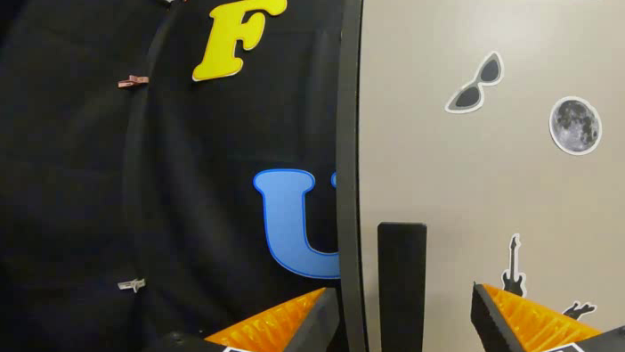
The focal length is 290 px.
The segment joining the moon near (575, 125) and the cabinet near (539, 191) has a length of 62 millimeters.
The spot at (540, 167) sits 149 millimeters from the camera.
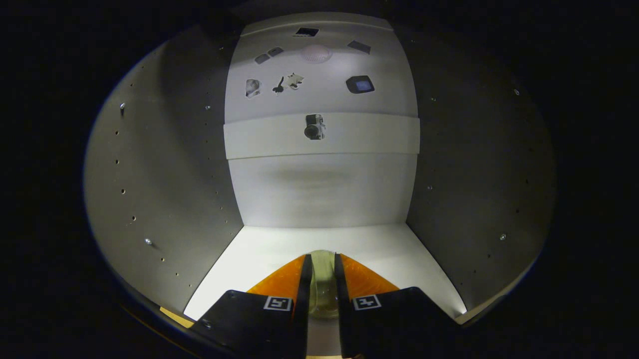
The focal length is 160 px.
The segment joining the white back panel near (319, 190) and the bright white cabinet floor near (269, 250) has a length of 148 millimeters.
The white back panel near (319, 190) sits 280 millimeters from the camera.
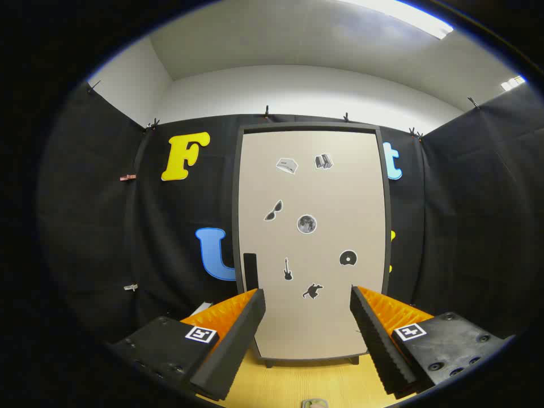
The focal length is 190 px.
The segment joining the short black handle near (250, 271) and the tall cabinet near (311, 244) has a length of 160 millimeters.
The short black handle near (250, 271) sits 406 millimeters from the camera.
